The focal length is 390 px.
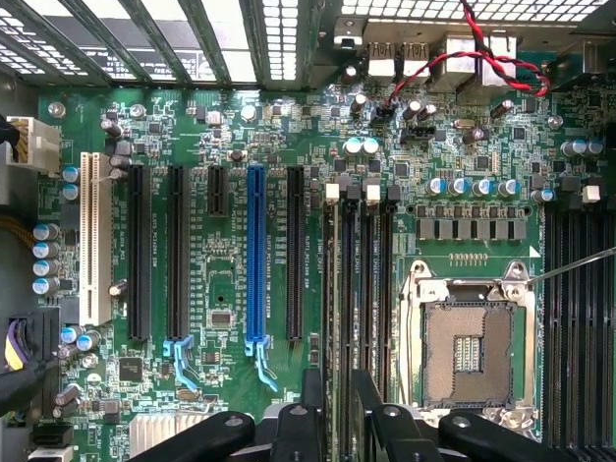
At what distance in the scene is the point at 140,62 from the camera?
18.4 cm

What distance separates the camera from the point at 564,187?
21.2 centimetres

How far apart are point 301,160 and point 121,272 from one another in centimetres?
11.4

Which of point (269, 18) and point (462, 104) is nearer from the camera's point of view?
point (269, 18)

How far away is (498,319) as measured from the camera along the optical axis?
0.214 m

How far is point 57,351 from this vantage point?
0.653 ft

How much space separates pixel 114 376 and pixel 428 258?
0.182 metres

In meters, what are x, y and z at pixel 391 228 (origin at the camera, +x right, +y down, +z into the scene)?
(0.045, -0.001, 0.210)

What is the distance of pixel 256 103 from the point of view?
0.211m

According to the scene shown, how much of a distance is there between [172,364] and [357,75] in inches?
7.27

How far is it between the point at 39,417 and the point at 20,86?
0.168 m

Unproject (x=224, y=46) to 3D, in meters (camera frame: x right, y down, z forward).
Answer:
(-0.037, -0.081, 0.171)

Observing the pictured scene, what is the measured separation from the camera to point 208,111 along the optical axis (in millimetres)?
209

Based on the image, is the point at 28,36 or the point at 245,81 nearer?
the point at 28,36

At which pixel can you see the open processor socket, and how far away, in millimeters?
[474, 340], 213 millimeters

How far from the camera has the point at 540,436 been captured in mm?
216

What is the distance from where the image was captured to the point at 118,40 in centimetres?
16.2

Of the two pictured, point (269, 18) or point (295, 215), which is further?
point (295, 215)
